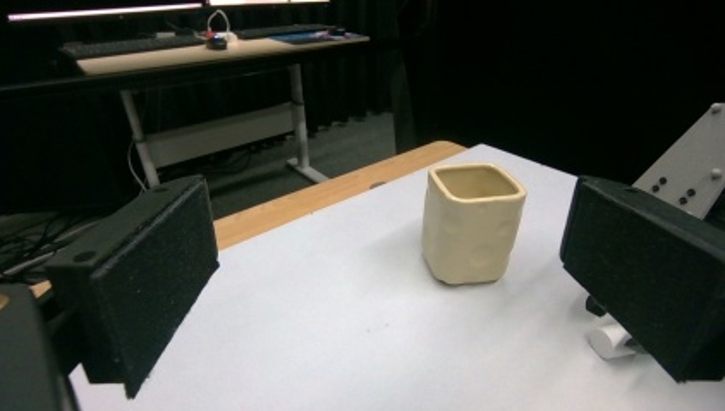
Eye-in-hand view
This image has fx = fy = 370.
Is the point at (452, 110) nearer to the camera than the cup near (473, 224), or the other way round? cup near (473, 224)
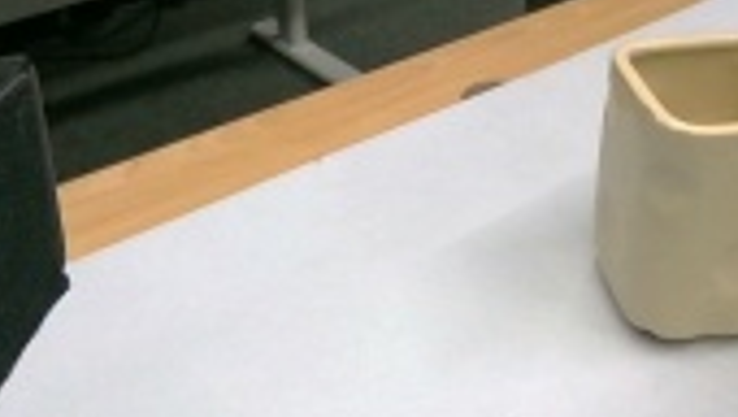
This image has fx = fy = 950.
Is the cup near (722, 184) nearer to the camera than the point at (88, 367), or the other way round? cup near (722, 184)
